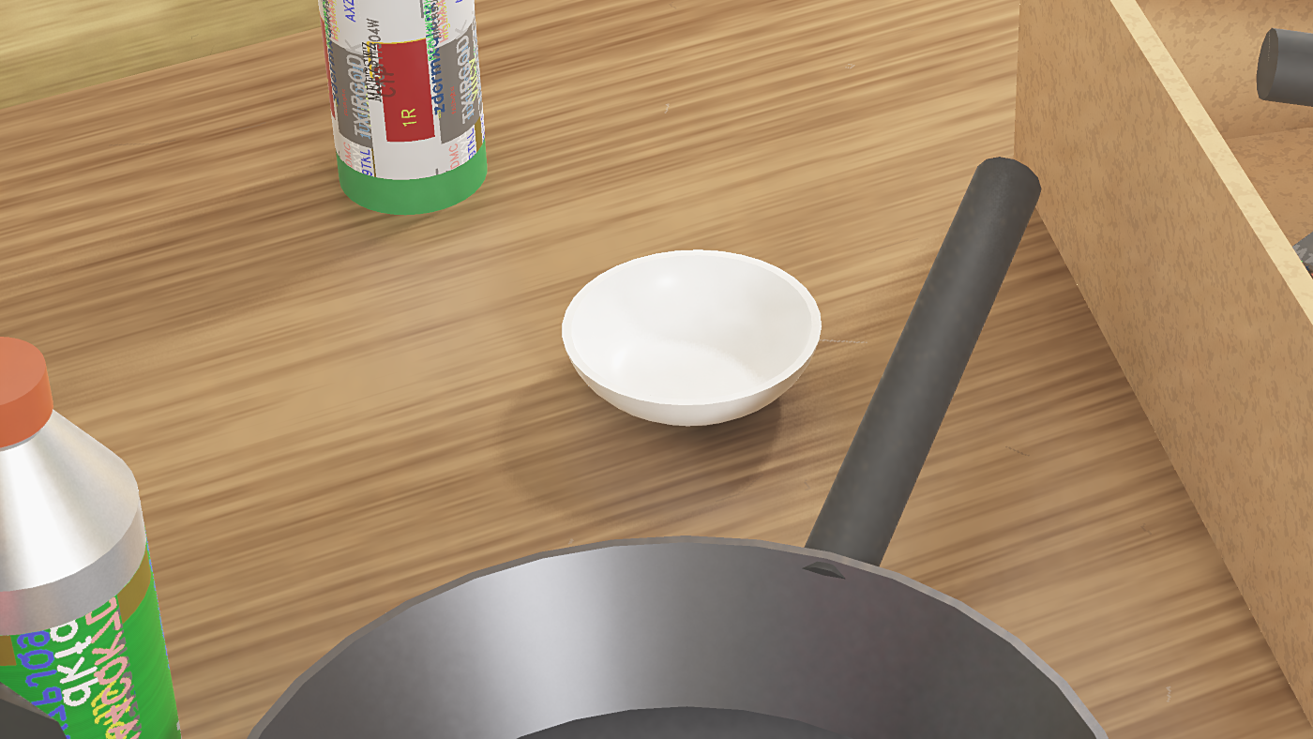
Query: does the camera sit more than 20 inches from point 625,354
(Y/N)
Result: Y
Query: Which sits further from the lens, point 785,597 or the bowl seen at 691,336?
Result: the bowl seen at 691,336
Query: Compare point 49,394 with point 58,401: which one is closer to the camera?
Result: point 49,394
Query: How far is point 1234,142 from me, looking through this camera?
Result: approximately 44.2 inches
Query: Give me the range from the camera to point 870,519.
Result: approximately 35.4 inches
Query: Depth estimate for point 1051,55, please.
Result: approximately 41.4 inches
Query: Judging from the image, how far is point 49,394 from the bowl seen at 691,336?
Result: approximately 11.5 inches
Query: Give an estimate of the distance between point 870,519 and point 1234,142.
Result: approximately 11.5 inches
